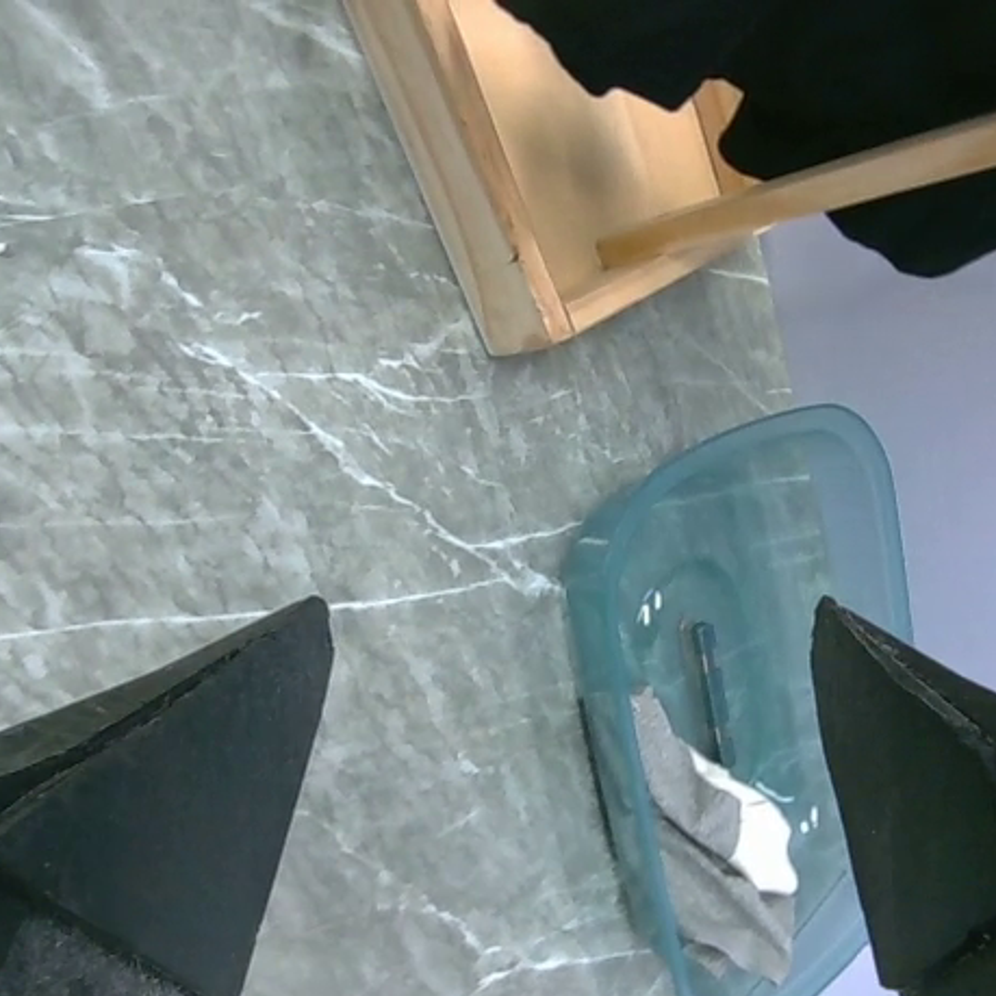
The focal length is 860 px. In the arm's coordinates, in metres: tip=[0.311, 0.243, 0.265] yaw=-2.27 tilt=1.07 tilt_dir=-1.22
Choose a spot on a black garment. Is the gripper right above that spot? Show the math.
Black garment: pixel (836, 77)
Where the gripper would land: (158, 555)
Error right in the picture ≈ 0.227 m
Error up in the picture ≈ 0.205 m
Picture right, in the arm's axes = (cos(yaw), sin(yaw)) = (cos(-2.27), sin(-2.27)) = (-0.644, -0.765)
Picture up, in the arm's axes = (-sin(yaw), cos(yaw)) = (0.765, -0.644)
Move = error right * picture right + error up * picture up = 0.227 * (-0.644, -0.765) + 0.205 * (0.765, -0.644) = (0.011, -0.306) m
New position = tip + move = (0.311, 0.243) + (0.011, -0.306) = (0.322, -0.063) m
Distance to move = sqrt(0.011^2 + (-0.306)^2) = 0.306 m
Lined up (within 0.02 m)? 0.306 >= 0.02, so no
